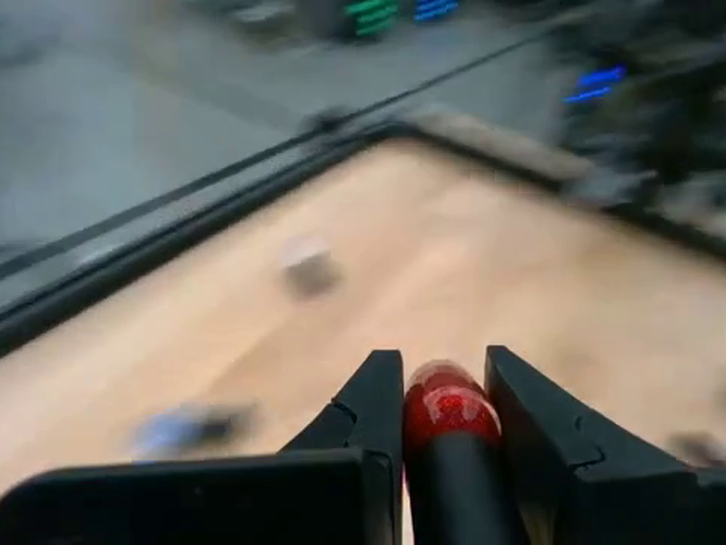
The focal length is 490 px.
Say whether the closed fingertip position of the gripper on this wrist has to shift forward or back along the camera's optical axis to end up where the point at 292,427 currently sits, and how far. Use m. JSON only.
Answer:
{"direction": "forward", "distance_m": 0.194}

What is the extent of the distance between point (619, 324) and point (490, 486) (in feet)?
1.401

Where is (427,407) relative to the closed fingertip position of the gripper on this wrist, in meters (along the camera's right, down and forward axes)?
(-0.008, 0.002, -0.027)

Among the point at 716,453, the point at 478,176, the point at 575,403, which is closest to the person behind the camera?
the point at 575,403

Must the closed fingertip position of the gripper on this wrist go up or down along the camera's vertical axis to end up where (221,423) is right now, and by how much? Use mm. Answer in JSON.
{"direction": "down", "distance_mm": 70}

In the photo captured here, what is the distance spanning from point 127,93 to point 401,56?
8.156 ft

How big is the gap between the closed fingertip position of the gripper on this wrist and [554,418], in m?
0.040

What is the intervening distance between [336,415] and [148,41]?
414.7cm

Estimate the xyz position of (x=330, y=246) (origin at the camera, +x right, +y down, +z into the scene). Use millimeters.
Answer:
(-29, -25, 461)

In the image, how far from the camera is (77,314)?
0.349 metres

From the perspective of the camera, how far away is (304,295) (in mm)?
401

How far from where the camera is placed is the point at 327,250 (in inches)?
17.95

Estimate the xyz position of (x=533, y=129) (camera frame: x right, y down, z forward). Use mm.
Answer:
(1161, -973, 3256)

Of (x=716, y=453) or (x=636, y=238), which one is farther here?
(x=636, y=238)

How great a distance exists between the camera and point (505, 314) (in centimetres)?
42.3

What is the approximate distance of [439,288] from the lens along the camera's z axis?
436 mm

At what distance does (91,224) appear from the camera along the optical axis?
183.8 centimetres

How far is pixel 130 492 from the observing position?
0.038 m

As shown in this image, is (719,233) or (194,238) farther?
(719,233)

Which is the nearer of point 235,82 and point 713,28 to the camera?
point 713,28

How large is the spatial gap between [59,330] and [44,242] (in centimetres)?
163.4

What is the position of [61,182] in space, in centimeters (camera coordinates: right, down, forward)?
(-118.4, -35.5, 202.2)

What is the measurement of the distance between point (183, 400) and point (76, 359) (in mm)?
75

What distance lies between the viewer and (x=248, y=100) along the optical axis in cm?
302.3

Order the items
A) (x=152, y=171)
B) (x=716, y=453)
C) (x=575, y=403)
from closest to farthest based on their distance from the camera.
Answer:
(x=575, y=403), (x=716, y=453), (x=152, y=171)

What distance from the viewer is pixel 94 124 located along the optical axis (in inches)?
96.63

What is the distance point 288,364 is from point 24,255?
1584 mm
